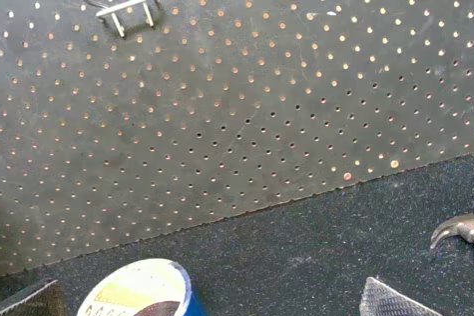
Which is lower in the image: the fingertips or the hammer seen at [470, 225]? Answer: the fingertips
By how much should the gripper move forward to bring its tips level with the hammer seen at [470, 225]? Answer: 0.138 meters
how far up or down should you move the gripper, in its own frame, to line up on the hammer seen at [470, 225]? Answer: down by 0.075 meters
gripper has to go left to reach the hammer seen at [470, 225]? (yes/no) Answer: no
